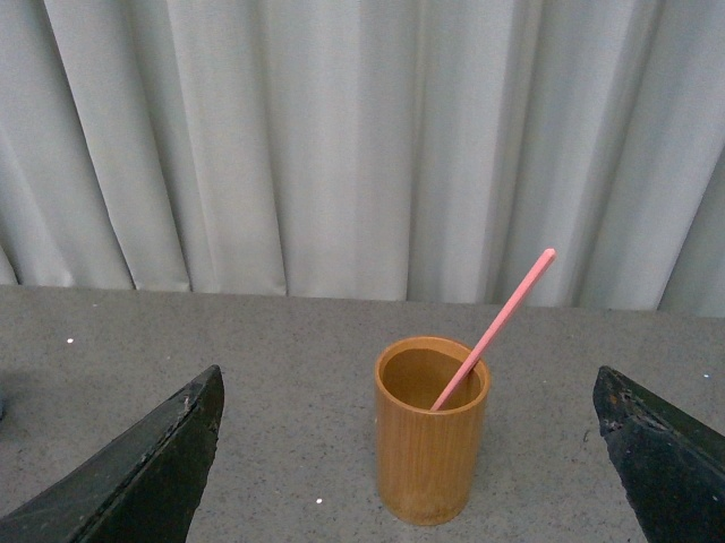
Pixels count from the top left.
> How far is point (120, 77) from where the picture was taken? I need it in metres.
about 0.501 m
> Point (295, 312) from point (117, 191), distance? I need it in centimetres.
about 27.1 cm
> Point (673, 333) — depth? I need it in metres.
about 0.575 m
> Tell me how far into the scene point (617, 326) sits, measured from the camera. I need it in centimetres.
about 59.0 cm
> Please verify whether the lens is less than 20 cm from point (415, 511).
nope
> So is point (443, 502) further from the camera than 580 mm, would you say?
nope
